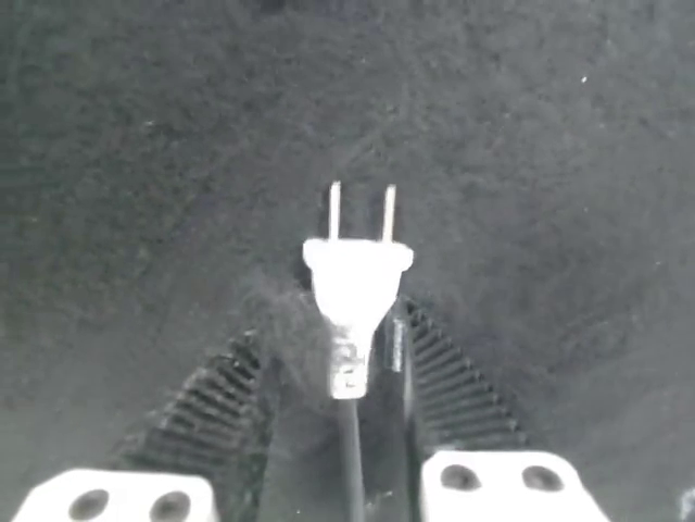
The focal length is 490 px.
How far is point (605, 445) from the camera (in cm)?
15.0
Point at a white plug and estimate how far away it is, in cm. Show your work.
Location: (355, 272)
Edges: (315, 296), (399, 279)
Apparent size = √((399 − 315)² + (296 − 279)²) = 86 px
Physical size ≈ 2.1 cm
Depth = focal length × physical size ÷ apparent size = 490 × 2.1 ÷ 86 = 12.0 cm
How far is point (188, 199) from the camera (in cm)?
11.5
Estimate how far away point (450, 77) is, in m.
0.114
